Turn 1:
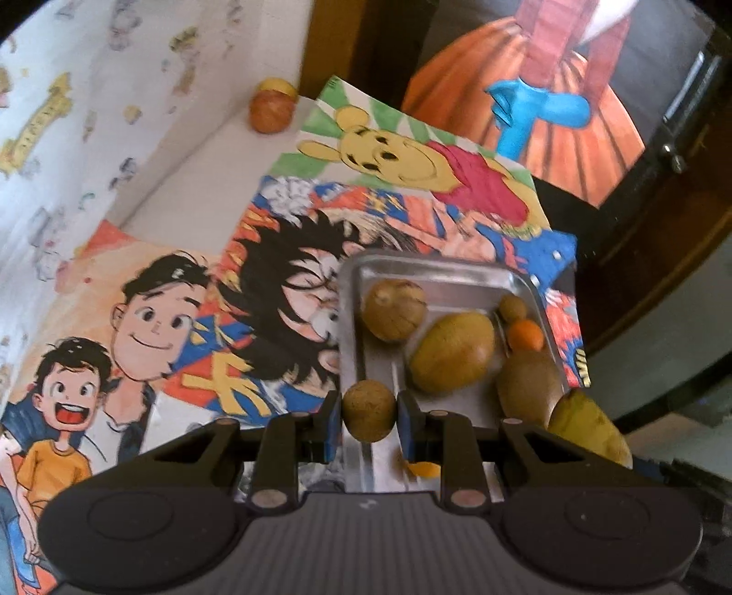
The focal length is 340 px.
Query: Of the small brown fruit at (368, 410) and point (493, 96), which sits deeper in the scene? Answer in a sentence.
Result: Point (493, 96) lies farther out.
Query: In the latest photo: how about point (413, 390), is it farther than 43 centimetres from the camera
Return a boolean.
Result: false
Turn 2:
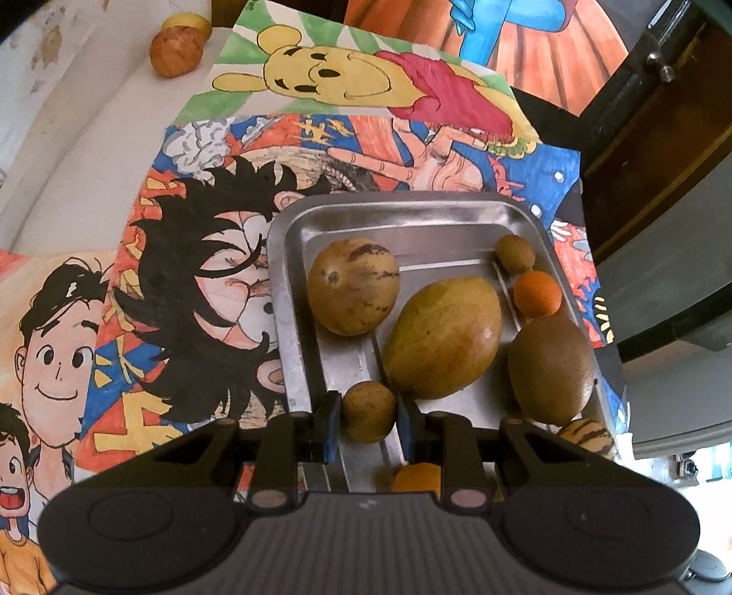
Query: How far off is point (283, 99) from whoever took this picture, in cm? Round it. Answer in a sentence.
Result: I'd estimate 25 centimetres.
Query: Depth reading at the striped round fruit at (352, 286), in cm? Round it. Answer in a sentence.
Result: I'd say 16 centimetres.
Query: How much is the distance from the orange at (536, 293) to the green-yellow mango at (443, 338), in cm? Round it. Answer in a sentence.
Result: My estimate is 9 centimetres.
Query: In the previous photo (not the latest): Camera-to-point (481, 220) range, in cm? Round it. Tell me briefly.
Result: About 34 centimetres from the camera.
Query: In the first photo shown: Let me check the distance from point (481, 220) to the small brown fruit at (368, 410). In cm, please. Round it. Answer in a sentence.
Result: It's about 28 centimetres.
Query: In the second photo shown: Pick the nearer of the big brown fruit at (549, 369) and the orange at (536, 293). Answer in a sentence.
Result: The big brown fruit is the nearer one.
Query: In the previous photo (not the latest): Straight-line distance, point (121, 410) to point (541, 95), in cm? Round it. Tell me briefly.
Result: ~85 centimetres
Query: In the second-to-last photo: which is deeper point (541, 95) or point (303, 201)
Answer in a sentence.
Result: Point (541, 95) sits farther back.
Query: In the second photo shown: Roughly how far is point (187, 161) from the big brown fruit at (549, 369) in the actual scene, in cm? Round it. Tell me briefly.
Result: About 28 centimetres, straight-line.
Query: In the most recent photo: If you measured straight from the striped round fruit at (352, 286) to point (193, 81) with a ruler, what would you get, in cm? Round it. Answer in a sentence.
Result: The distance is about 30 centimetres.
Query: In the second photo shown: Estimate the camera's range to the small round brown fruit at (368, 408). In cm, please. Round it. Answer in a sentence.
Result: That's 13 centimetres.
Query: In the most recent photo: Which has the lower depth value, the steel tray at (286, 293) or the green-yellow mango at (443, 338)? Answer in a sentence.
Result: It looks like the green-yellow mango is nearer.
